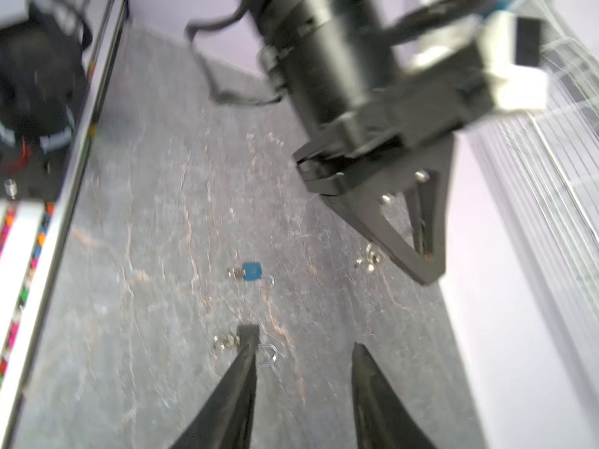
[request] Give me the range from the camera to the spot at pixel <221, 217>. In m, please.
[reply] 0.405 m.
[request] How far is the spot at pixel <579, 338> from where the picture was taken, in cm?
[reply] 44.1 cm.
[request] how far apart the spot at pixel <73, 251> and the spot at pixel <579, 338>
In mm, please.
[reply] 787 mm.
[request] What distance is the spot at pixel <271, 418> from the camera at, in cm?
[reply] 34.0 cm.
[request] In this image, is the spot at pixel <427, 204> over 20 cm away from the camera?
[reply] No.
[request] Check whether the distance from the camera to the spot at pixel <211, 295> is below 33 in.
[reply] Yes.
